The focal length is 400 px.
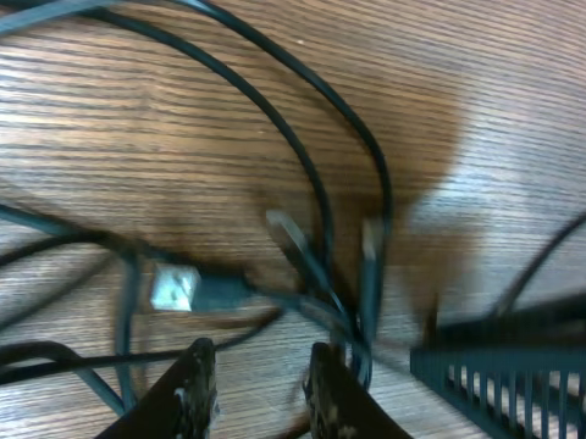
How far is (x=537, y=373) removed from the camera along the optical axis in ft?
0.435

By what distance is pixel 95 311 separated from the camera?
125 mm

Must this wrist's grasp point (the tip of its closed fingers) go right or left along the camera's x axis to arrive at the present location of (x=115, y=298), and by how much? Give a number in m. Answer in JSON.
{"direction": "left", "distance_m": 0.051}

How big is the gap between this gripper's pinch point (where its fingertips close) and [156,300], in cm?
5.5

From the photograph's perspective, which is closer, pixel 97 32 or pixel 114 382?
pixel 97 32

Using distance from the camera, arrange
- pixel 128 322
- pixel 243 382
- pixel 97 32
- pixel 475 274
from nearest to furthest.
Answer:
pixel 97 32, pixel 128 322, pixel 243 382, pixel 475 274

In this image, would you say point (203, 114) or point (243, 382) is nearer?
point (203, 114)

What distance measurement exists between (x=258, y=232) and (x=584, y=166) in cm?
17.7

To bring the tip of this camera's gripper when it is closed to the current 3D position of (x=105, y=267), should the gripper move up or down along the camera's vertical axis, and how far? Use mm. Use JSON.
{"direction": "up", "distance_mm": 18}

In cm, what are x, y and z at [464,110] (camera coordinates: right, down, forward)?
(7.1, -4.6, 16.9)

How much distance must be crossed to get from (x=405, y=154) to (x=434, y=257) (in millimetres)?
51

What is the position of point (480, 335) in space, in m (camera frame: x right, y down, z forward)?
(0.077, 0.048, 0.169)

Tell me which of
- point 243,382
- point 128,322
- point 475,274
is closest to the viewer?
point 128,322

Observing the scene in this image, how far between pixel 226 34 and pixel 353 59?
0.047 meters

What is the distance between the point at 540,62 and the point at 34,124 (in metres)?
0.200

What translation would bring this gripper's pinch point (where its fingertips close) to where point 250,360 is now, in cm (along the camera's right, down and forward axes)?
(-0.9, 2.1, 5.9)

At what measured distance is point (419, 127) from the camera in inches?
6.36

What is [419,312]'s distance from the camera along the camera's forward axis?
18.6cm

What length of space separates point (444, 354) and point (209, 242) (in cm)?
10.1

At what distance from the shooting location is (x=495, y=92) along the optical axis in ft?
0.570

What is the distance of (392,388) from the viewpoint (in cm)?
19.1

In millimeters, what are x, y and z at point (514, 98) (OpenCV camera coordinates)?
(97, -53, 179)

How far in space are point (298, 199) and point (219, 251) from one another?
0.035m

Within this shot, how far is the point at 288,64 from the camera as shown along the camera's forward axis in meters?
0.133

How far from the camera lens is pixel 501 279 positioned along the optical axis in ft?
0.670

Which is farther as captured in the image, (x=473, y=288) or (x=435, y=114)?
(x=473, y=288)

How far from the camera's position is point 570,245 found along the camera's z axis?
0.221 m
